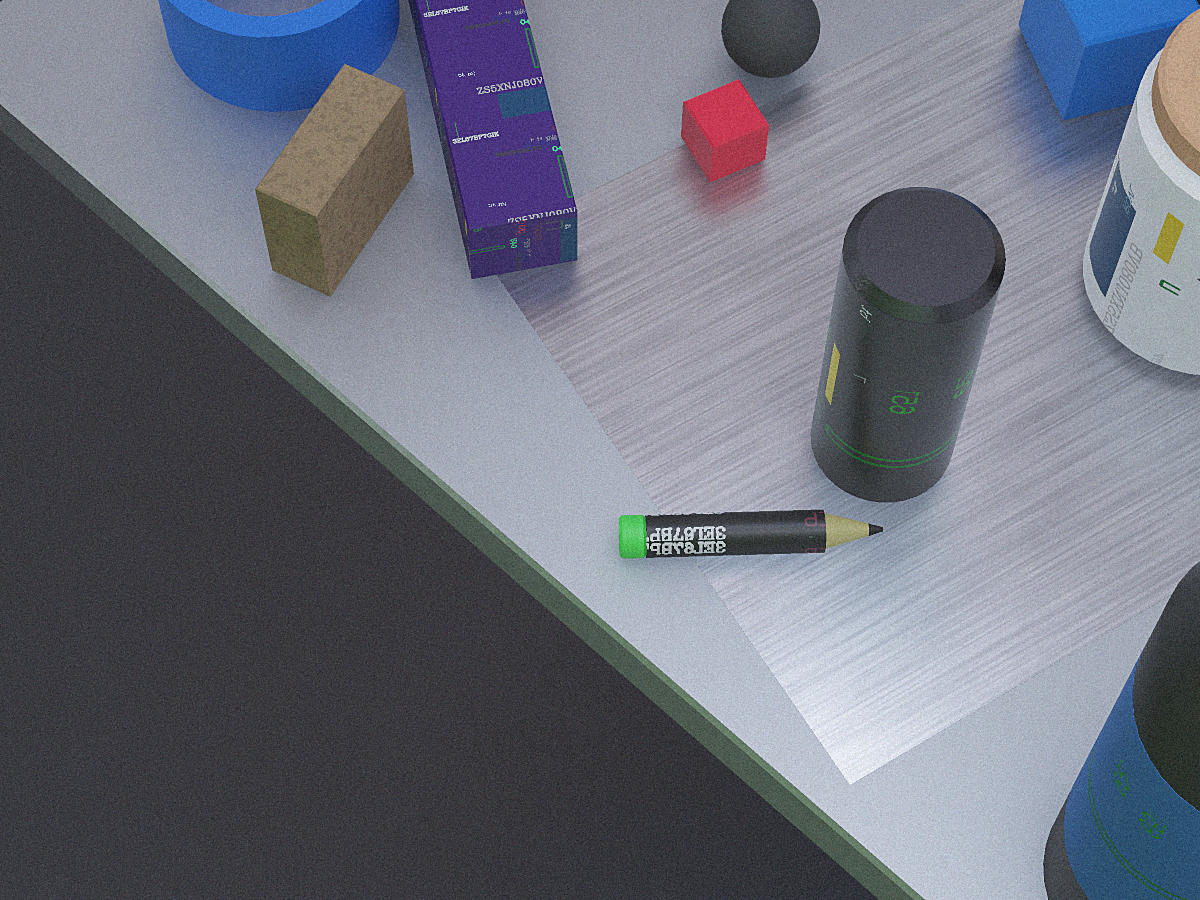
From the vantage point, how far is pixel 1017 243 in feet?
3.057

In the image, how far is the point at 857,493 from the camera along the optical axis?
0.871 meters

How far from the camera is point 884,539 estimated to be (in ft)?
2.853

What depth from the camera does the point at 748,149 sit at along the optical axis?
0.936 metres

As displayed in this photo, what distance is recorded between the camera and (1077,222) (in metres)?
0.937

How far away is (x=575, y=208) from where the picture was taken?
896 millimetres

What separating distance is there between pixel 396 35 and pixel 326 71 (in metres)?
0.046

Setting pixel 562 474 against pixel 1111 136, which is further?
pixel 1111 136

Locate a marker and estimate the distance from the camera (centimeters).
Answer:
(736, 533), 85.4 centimeters

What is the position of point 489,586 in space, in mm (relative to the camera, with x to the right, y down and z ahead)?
(-86, 106, 1846)

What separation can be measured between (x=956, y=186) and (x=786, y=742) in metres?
0.248

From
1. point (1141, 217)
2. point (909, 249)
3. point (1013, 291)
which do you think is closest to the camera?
point (909, 249)

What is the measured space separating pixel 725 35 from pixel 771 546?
22.2cm

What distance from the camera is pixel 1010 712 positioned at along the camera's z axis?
83.8 centimetres

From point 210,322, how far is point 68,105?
3.294ft

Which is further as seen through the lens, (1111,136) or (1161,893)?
(1111,136)

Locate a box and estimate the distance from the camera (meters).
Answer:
(336,179), 0.876 meters

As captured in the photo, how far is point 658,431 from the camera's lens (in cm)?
89.1

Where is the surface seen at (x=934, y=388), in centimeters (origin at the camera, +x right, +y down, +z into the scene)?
(11.3, -2.1, 80.0)
